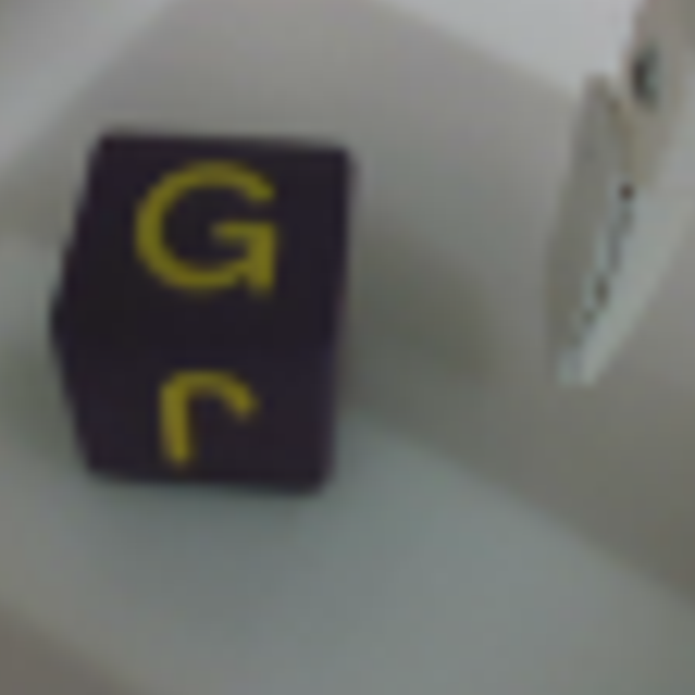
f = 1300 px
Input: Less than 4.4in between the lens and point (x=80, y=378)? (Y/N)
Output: N
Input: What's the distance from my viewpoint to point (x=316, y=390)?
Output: 6.5in
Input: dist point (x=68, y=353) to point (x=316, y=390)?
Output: 1.2in
